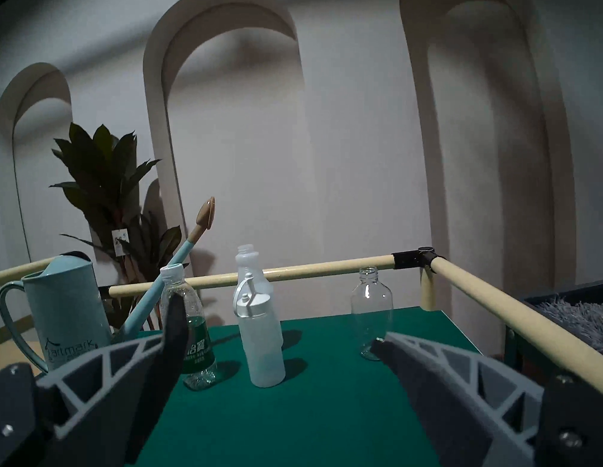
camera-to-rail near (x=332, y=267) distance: 0.6 m
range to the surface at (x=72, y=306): 0.4 m
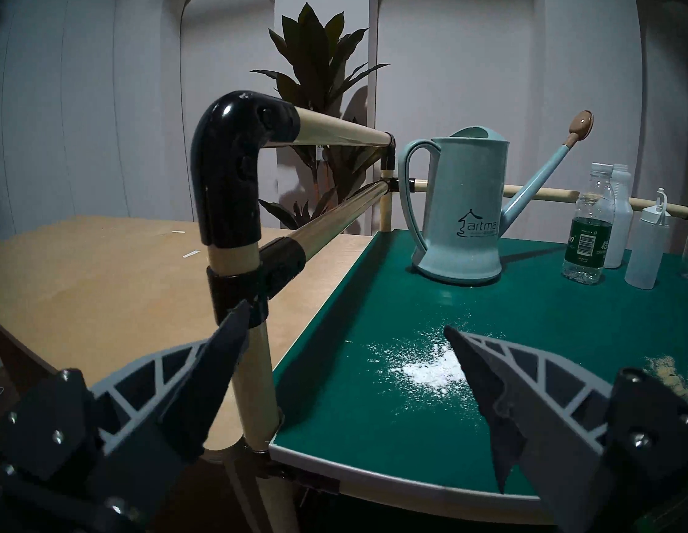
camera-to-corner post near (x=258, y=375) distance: 0.2 m
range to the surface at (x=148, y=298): 0.4 m
